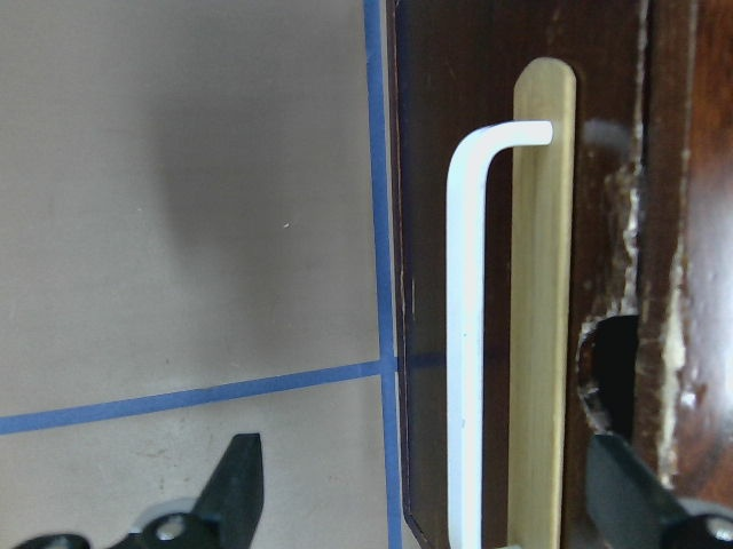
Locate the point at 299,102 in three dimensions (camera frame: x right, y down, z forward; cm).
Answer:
(-4.0, -10.0, 30.6)

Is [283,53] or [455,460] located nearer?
[455,460]

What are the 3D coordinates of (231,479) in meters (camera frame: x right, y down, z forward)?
(-0.032, 0.047, 0.122)

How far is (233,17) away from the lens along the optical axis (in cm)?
28.9

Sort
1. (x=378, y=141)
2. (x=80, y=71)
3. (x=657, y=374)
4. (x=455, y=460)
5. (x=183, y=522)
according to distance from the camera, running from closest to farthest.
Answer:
(x=183, y=522), (x=657, y=374), (x=455, y=460), (x=80, y=71), (x=378, y=141)

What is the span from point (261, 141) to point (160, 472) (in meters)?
0.21

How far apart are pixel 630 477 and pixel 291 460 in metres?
0.26

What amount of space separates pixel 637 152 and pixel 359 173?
199 mm

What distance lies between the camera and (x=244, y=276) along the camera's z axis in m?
0.31

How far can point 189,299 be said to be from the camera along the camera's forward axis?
0.31 meters

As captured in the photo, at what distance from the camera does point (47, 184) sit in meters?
0.28

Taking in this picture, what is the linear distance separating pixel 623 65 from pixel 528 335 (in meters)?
0.09

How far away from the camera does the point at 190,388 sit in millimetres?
314

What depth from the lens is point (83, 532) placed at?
31.0 centimetres

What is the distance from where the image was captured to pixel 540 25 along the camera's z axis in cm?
17.7

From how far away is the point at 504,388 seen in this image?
207 millimetres

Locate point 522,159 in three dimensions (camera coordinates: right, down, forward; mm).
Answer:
(53, -41, 184)

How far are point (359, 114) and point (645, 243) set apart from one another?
0.692 feet

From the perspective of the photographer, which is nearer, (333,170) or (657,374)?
(657,374)

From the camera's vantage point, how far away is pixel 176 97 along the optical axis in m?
0.29

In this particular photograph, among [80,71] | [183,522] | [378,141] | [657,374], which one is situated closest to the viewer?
[183,522]

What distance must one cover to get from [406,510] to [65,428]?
0.22 m

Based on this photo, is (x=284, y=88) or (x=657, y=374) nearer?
(x=657, y=374)
